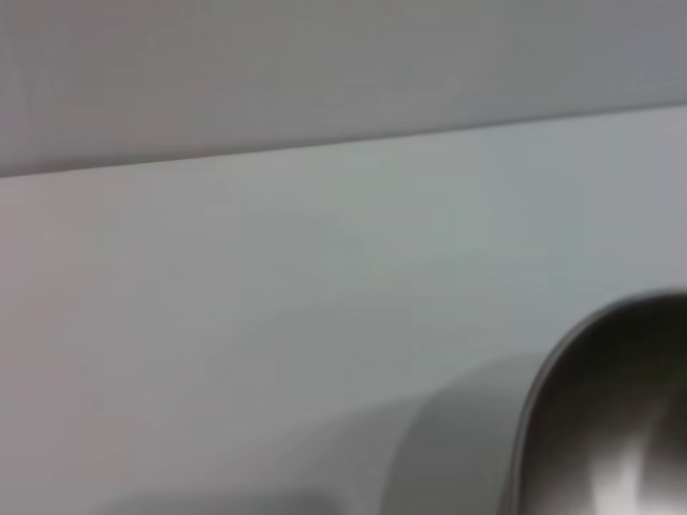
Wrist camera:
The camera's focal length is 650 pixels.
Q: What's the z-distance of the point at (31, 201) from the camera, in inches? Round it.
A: Roughly 16 in from the viewpoint.
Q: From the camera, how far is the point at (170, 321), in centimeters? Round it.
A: Its depth is about 35 cm.
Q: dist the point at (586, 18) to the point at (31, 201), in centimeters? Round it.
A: The distance is about 37 cm.
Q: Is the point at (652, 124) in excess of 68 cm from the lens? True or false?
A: False.
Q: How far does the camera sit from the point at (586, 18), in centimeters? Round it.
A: 42 cm or so.
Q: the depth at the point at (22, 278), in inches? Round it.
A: It's about 14 in away.
